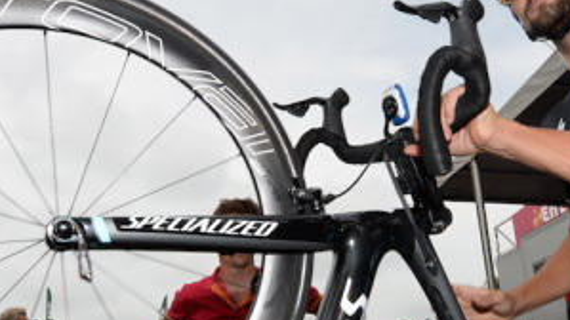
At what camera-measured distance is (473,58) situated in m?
1.23

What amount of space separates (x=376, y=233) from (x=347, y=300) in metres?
0.20

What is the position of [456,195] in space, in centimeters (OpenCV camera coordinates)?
(238, 51, 825)

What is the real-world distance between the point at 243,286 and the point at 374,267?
1.80 meters

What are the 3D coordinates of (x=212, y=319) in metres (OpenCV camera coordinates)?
(-0.38, 0.84, 3.08)

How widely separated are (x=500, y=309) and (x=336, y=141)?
0.84 meters

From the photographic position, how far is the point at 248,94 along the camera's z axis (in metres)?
1.57

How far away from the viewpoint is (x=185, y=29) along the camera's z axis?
5.01 ft

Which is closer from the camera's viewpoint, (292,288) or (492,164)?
(292,288)

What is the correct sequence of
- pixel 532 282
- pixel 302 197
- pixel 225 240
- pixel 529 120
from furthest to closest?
1. pixel 529 120
2. pixel 532 282
3. pixel 302 197
4. pixel 225 240

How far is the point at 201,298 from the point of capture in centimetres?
309

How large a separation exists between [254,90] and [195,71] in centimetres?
16

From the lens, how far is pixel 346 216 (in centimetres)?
138

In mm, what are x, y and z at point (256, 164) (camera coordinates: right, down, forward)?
(-74, 16, 1562)

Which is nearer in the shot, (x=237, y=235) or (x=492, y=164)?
(x=237, y=235)

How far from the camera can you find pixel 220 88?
155 centimetres

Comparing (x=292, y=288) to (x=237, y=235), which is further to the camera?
(x=292, y=288)

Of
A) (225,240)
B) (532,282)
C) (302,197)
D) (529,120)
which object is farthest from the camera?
(529,120)

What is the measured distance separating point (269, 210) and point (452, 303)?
1.70ft

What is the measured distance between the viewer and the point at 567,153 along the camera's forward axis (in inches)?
48.4

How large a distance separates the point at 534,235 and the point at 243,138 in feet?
65.5

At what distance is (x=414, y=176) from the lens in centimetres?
148

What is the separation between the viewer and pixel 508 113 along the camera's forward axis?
6537mm
